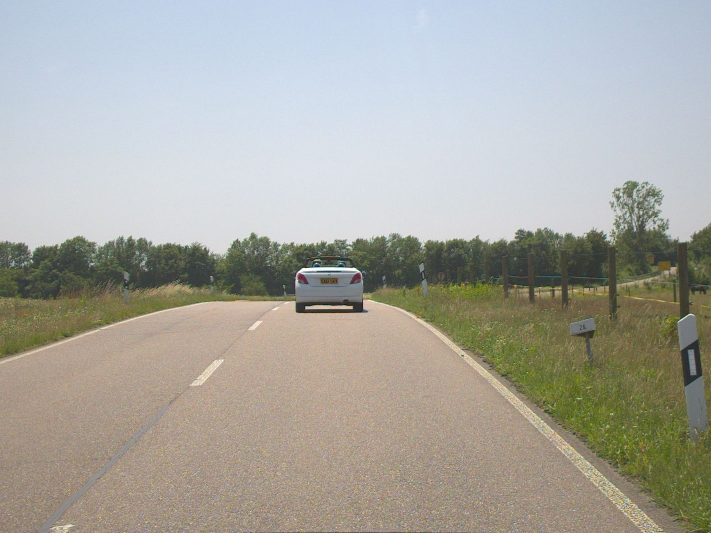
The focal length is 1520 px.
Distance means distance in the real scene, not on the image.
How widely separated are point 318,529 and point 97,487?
1.81 metres

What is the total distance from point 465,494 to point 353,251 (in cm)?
2962

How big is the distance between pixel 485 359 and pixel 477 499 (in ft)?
33.8

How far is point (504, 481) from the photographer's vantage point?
375 inches

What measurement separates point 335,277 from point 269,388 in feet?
68.7

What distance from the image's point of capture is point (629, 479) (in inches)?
377

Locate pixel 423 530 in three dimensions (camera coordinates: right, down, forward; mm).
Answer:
(352, 1358, 7889)

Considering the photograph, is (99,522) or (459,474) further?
(459,474)

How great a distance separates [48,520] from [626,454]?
161 inches

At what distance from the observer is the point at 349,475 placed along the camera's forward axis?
9718 millimetres

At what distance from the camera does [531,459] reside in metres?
10.4

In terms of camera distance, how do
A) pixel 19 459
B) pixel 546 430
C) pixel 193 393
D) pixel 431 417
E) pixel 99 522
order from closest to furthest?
1. pixel 99 522
2. pixel 19 459
3. pixel 546 430
4. pixel 431 417
5. pixel 193 393

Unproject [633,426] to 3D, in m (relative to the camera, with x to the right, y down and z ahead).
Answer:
(1.98, 1.13, 10.86)

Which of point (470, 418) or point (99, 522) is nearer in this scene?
point (99, 522)

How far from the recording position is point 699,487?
7539 mm

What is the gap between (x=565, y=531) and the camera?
26.1ft

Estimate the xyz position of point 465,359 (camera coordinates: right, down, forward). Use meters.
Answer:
(1.38, 1.16, 19.16)

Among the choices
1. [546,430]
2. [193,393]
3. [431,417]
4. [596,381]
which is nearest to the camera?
[546,430]

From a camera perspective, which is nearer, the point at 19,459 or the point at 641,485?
the point at 641,485

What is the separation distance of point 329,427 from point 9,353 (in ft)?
34.3

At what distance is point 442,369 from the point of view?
17.7m

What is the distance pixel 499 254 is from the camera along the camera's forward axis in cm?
4437

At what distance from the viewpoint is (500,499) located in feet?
29.1
